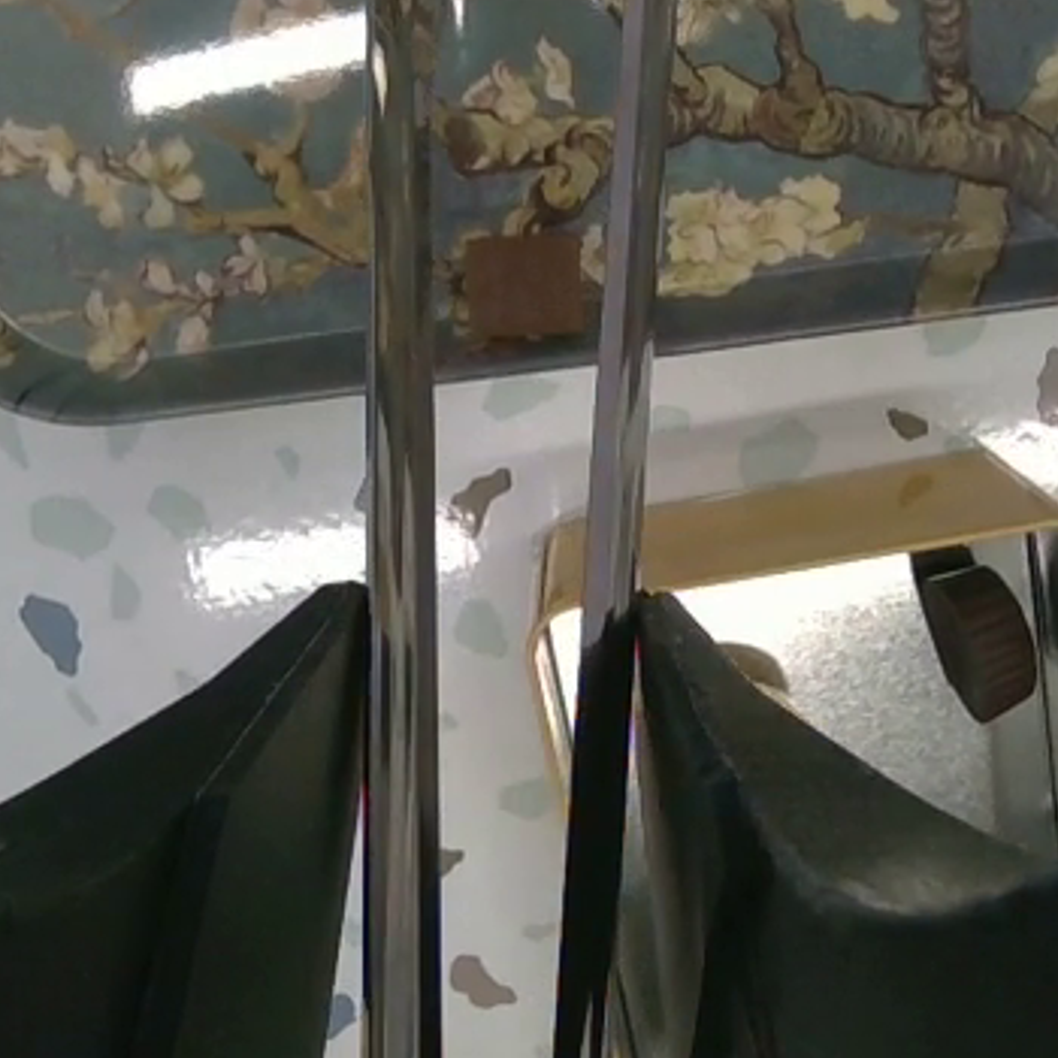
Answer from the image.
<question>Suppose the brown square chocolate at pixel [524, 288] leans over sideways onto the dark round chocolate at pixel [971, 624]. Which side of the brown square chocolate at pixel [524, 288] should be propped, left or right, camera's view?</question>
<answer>right</answer>
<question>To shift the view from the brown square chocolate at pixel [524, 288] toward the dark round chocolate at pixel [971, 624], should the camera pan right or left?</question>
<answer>right</answer>
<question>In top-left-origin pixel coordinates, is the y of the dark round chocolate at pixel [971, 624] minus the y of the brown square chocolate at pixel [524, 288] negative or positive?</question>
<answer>positive</answer>
